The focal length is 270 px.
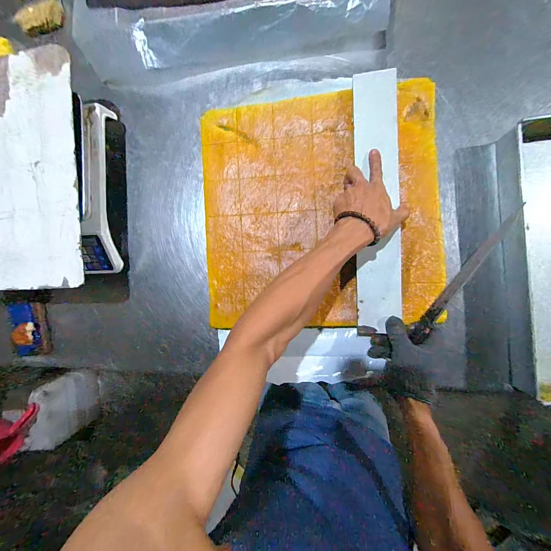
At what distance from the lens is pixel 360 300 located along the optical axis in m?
0.463

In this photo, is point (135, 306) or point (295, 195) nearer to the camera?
point (295, 195)

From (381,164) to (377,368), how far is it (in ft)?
1.163

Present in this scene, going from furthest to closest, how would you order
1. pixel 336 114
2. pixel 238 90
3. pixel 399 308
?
pixel 238 90, pixel 336 114, pixel 399 308

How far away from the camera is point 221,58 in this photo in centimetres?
52.8

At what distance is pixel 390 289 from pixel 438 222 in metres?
0.143

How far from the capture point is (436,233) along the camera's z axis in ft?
1.493

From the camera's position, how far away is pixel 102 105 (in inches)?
20.35

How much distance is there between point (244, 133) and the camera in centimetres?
51.4

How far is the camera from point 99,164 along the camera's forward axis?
0.508 metres

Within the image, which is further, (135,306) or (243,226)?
(135,306)

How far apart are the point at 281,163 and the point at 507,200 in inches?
15.60

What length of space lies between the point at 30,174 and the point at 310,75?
53.5 centimetres

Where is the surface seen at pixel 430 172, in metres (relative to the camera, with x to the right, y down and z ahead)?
(0.266, -0.177, 0.464)

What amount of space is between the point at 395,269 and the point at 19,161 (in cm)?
67.6

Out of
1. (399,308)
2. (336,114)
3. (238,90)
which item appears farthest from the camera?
(238,90)

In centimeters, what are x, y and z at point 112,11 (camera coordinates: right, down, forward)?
(-31.4, -50.7, 51.9)

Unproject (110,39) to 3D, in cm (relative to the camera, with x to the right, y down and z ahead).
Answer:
(-32.1, -45.9, 52.6)

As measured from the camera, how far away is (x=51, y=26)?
595 mm

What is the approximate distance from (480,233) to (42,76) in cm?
80.5

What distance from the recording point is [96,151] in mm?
501

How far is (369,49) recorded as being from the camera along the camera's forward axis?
1.593 feet

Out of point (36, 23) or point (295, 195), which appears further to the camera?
point (36, 23)
